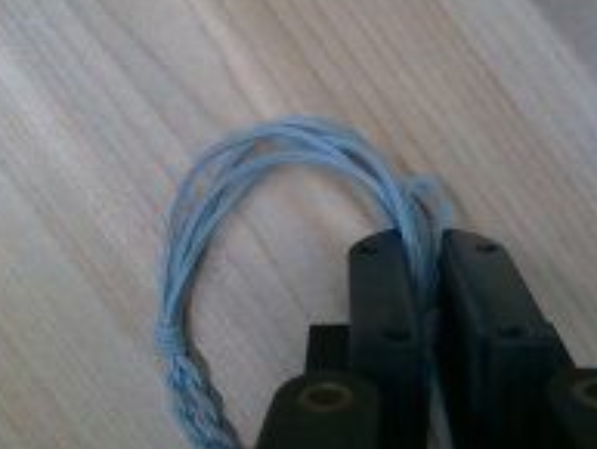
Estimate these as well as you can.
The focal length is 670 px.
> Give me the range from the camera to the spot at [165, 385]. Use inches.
4.7 in.
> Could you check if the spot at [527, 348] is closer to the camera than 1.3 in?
No.
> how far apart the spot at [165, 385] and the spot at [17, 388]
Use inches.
1.1 in.
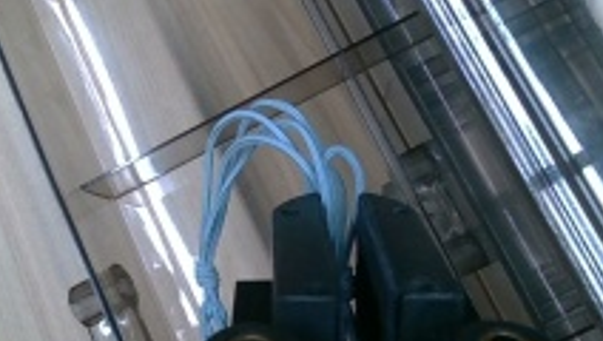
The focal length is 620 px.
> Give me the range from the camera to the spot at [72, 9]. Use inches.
9.4 in.
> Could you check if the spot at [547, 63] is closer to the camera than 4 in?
No.
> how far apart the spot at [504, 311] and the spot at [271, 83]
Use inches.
4.4 in.
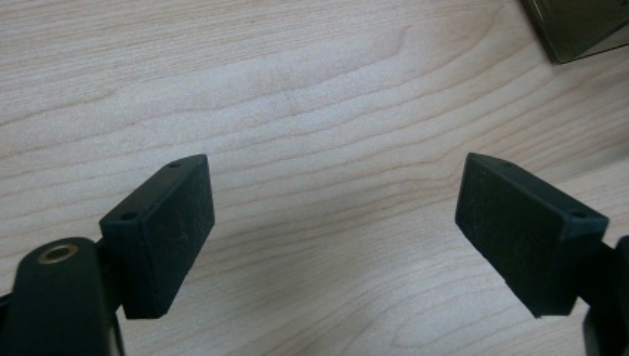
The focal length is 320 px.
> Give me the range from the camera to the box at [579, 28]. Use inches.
5.6 in.
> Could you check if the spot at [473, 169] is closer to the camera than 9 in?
Yes.
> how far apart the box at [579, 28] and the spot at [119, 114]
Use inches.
7.9 in.
